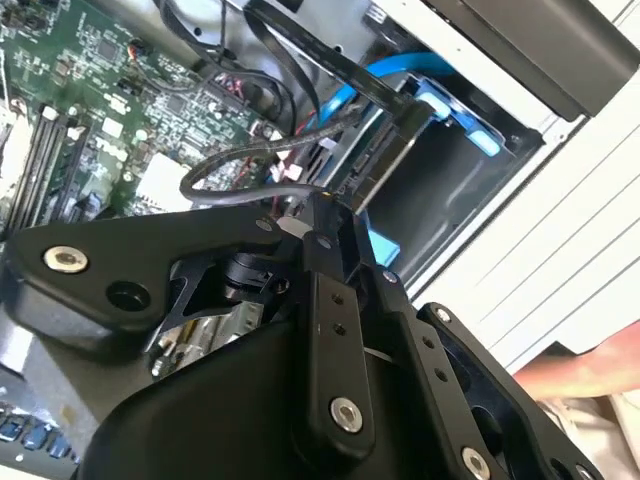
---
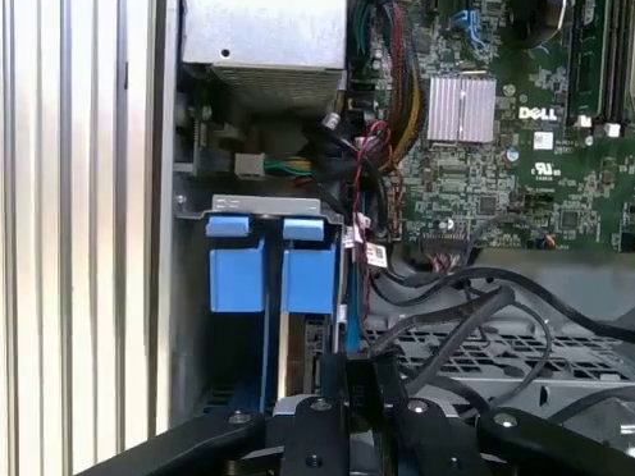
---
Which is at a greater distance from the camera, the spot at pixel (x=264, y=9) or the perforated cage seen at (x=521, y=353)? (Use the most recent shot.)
perforated cage seen at (x=521, y=353)

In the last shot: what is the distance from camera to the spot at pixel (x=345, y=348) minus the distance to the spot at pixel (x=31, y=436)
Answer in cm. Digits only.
-9.1

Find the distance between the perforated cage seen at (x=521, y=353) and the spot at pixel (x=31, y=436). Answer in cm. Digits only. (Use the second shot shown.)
34.2

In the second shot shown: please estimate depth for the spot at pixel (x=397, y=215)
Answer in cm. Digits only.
34.2

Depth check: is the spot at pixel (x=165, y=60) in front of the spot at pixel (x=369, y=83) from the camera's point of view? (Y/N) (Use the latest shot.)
Y.

